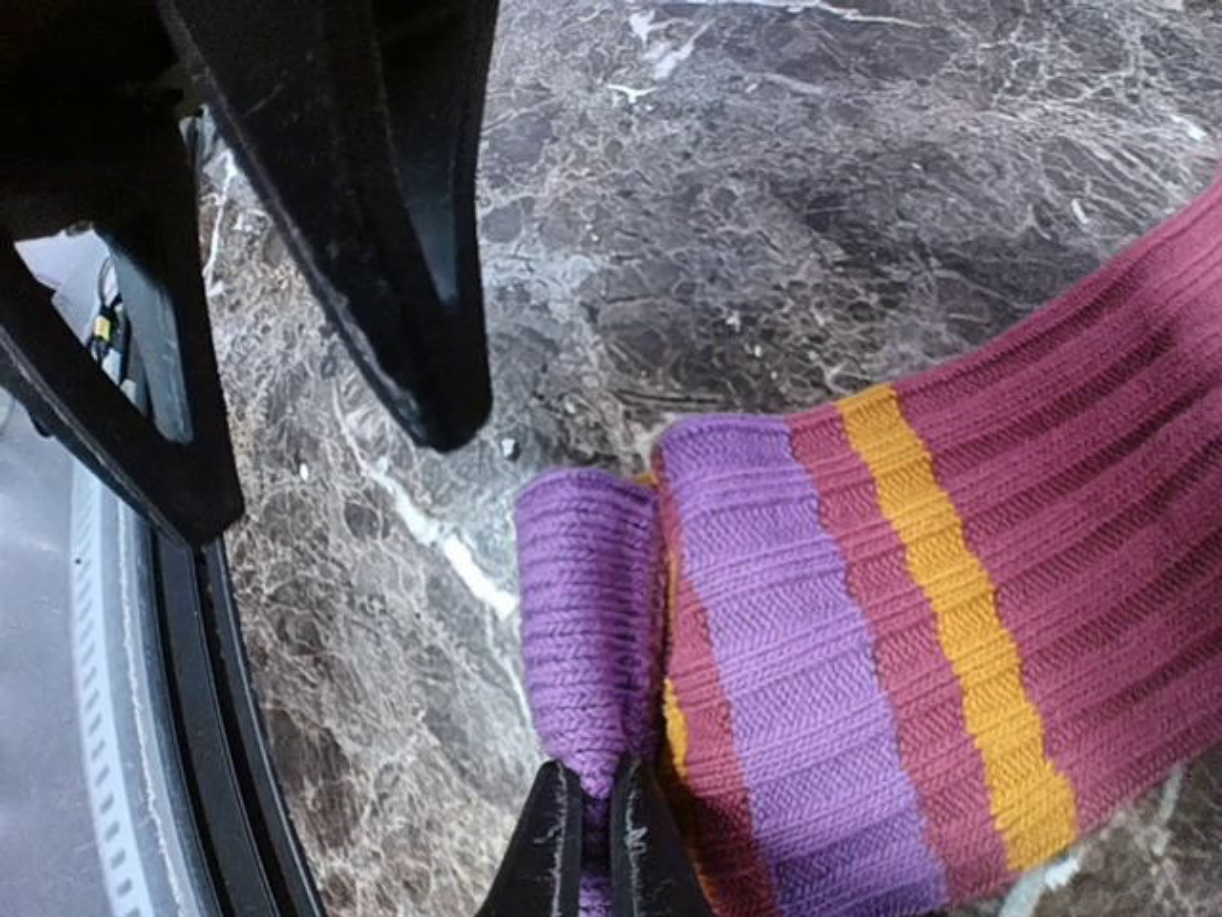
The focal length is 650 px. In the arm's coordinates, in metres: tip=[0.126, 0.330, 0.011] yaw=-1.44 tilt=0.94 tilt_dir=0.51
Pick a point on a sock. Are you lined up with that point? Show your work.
Sock: pixel (902, 625)
Where the gripper would land if lowered vertically: (617, 786)
Gap right in the image ≈ 0.047 m
Gap up in the image ≈ 0.022 m
Image right, in the arm's axes = (cos(yaw), sin(yaw)) = (cos(-1.44), sin(-1.44)) = (0.130, -0.991)
Image up, in the arm's axes = (-sin(yaw), cos(yaw)) = (0.991, 0.130)
Move = gap right · image right + gap up · image up = 0.047 · (0.130, -0.991) + 0.022 · (0.991, 0.130) = (0.028, -0.044) m
Goal = tip + move = (0.126, 0.330) + (0.028, -0.044) = (0.154, 0.286) m
Distance to move = √(0.028² + (-0.044)²) = 0.052 m
Lined up (within 0.02 m)? 0.052 ≥ 0.02, so no
